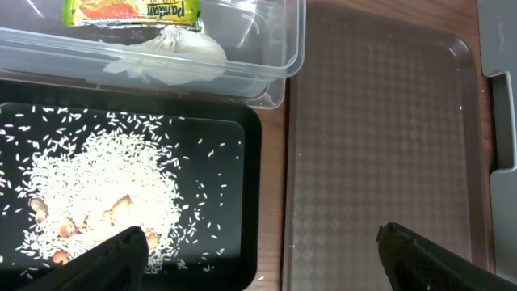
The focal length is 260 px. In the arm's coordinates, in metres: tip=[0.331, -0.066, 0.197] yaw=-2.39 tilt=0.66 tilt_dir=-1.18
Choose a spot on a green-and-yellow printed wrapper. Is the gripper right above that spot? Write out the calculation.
Green-and-yellow printed wrapper: pixel (85, 12)
Where the gripper would land: (209, 203)
Error right in the picture ≈ -0.134 m
Error up in the picture ≈ 0.191 m
Picture right, in the arm's axes = (cos(yaw), sin(yaw)) = (cos(-2.39), sin(-2.39)) = (-0.731, -0.683)
Picture up, in the arm's axes = (-sin(yaw), cos(yaw)) = (0.683, -0.731)
Move = error right × picture right + error up × picture up = -0.134 × (-0.731, -0.683) + 0.191 × (0.683, -0.731) = (0.228, -0.048) m
Target = tip + move = (0.331, -0.066) + (0.228, -0.048) = (0.559, -0.114) m
Length of the move = √(0.228² + (-0.048)²) = 0.233 m
Lined up (within 0.02 m)? 0.233 ≥ 0.02, so no
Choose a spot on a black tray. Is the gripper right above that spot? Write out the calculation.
Black tray: pixel (216, 122)
Where the gripper would land: (209, 203)
Error right in the picture ≈ 0.004 m
Error up in the picture ≈ 0.092 m
Picture right, in the arm's axes = (cos(yaw), sin(yaw)) = (cos(-2.39), sin(-2.39)) = (-0.731, -0.683)
Picture up, in the arm's axes = (-sin(yaw), cos(yaw)) = (0.683, -0.731)
Move = error right × picture right + error up × picture up = 0.004 × (-0.731, -0.683) + 0.092 × (0.683, -0.731) = (0.060, -0.070) m
Target = tip + move = (0.331, -0.066) + (0.060, -0.070) = (0.391, -0.136) m
Length of the move = √(0.060² + (-0.070)²) = 0.092 m
Lined up (within 0.02 m)? 0.092 ≥ 0.02, so no
